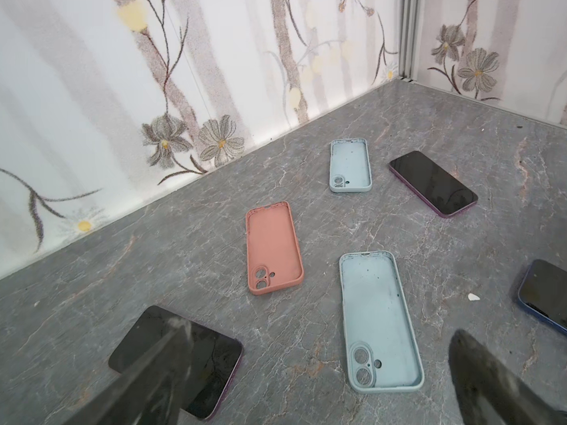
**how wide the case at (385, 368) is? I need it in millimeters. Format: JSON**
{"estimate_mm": 75}

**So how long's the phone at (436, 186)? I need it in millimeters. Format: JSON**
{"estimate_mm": 142}

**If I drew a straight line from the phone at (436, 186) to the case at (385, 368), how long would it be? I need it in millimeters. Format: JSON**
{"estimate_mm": 273}

